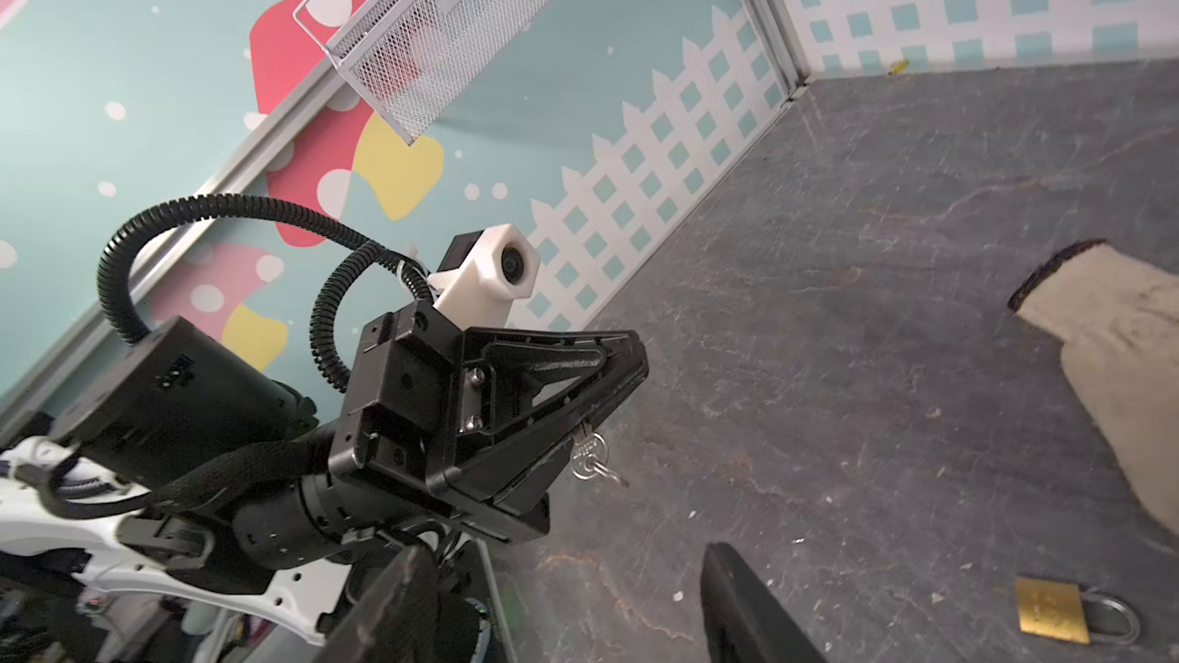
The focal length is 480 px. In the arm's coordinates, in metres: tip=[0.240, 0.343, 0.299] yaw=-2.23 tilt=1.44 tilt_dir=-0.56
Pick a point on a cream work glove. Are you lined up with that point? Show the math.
Cream work glove: pixel (1129, 365)
Going straight down, the gripper lands: below the image
Offset right in the image ~ 0.205 m
Offset up in the image ~ 0.156 m
Image right, in the arm's axes = (cos(yaw), sin(yaw)) = (cos(-2.23), sin(-2.23)) = (-0.612, -0.790)
Image up, in the arm's axes = (-sin(yaw), cos(yaw)) = (0.790, -0.612)
Move = offset right * image right + offset up * image up = 0.205 * (-0.612, -0.790) + 0.156 * (0.790, -0.612) = (-0.002, -0.257) m
Goal = tip + move = (0.240, 0.343) + (-0.002, -0.257) = (0.238, 0.086) m
Length of the move = sqrt((-0.002)**2 + (-0.257)**2) = 0.257 m
Lined up (within 0.02 m)? 0.257 >= 0.02, so no
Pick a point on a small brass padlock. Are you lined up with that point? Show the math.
Small brass padlock: pixel (1053, 602)
Going straight down, the gripper lands: below the image
Offset right in the image ~ 0.100 m
Offset up in the image ~ 0.064 m
Image right, in the arm's axes = (cos(yaw), sin(yaw)) = (cos(-2.23), sin(-2.23)) = (-0.612, -0.790)
Image up, in the arm's axes = (-sin(yaw), cos(yaw)) = (0.790, -0.612)
Move = offset right * image right + offset up * image up = 0.100 * (-0.612, -0.790) + 0.064 * (0.790, -0.612) = (-0.011, -0.118) m
Goal = tip + move = (0.240, 0.343) + (-0.011, -0.118) = (0.229, 0.225) m
Length of the move = sqrt((-0.011)**2 + (-0.118)**2) = 0.119 m
Lined up (within 0.02 m)? 0.119 >= 0.02, so no
